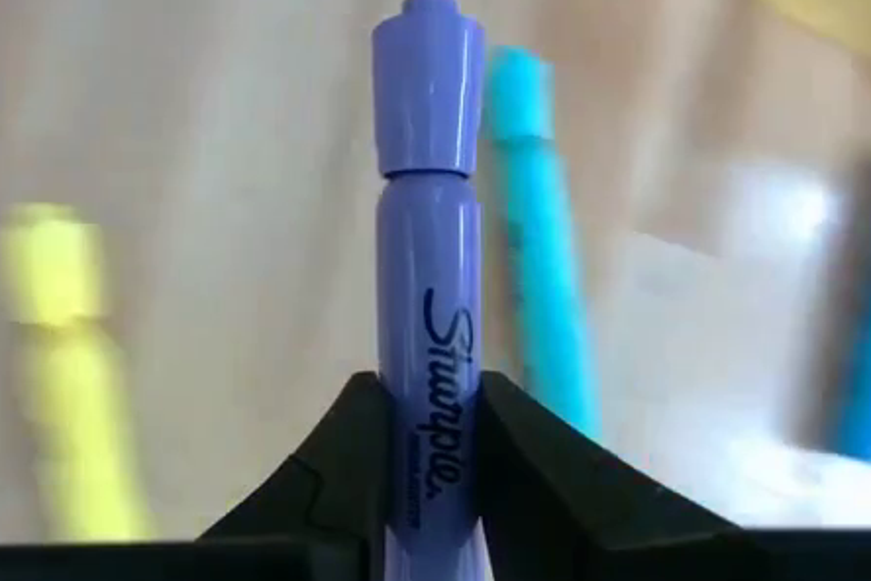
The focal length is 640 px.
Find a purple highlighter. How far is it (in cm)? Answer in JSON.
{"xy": [428, 42], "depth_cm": 9.2}
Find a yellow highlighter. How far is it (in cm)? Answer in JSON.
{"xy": [50, 244], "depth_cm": 16.2}
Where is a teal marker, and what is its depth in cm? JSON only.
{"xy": [560, 375], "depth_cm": 19.7}
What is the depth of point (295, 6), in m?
0.181
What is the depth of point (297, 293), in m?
0.180
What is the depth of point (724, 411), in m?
0.217
